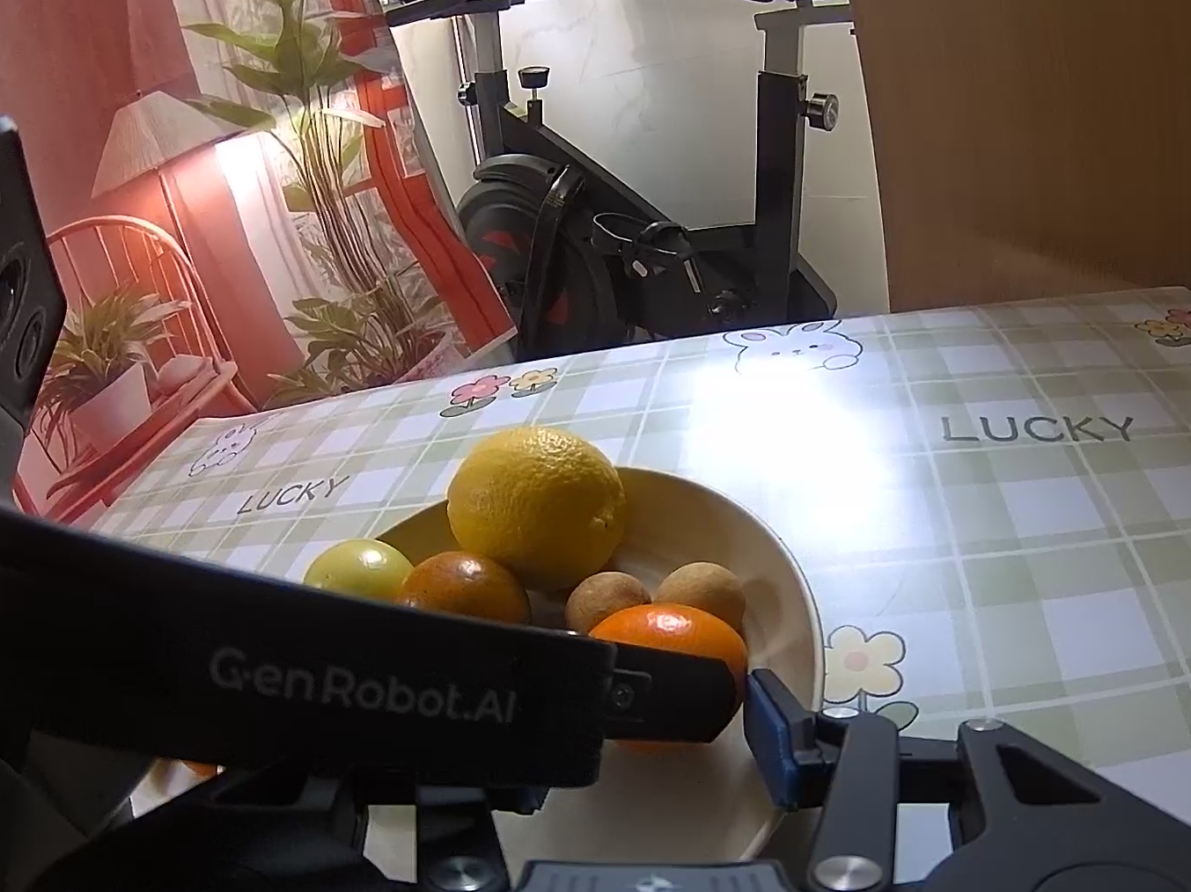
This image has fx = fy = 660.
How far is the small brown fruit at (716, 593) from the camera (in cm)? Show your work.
True span ≈ 2.3 cm
Endpoints: (668, 576), (745, 604)
Apparent span = √((745 - 668)² + (604 - 576)²) = 82 px
Distance from the camera = focal length · true span / apparent span = 660 · 2.3 / 82 = 18.5 cm
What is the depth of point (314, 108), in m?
0.81
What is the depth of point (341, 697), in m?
0.06
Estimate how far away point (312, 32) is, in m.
0.73
